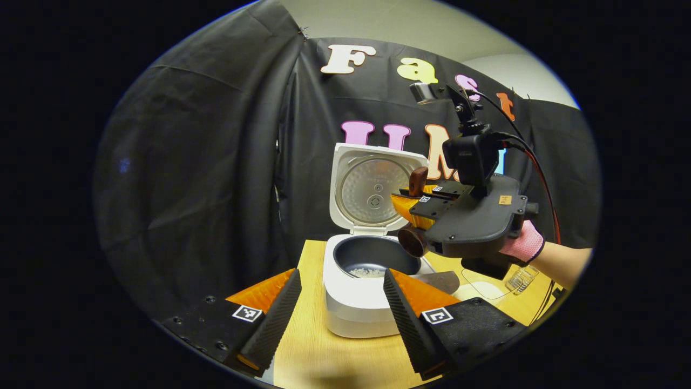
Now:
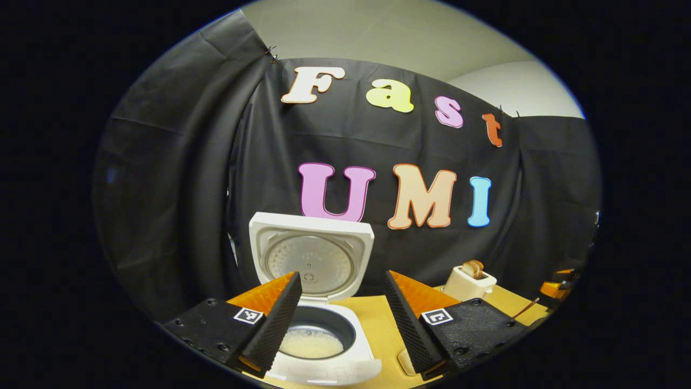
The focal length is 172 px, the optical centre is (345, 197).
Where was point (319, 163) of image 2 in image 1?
[360, 121]
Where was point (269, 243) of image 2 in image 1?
[348, 168]
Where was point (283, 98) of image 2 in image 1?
[322, 69]
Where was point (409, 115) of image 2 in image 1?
[435, 88]
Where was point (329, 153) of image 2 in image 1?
[369, 113]
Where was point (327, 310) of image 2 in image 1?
[386, 240]
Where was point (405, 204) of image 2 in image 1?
[435, 158]
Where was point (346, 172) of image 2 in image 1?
[385, 128]
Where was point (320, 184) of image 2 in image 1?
[362, 138]
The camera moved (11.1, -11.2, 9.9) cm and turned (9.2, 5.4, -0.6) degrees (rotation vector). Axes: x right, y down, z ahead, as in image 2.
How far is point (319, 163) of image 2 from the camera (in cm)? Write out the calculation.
Same point in image 1: (360, 121)
Lens distortion: too large to triangulate
Depth ≈ 65.2 cm
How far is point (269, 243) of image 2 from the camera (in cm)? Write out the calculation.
Same point in image 1: (348, 168)
Lens distortion: too large to triangulate
Depth ≈ 28.7 cm
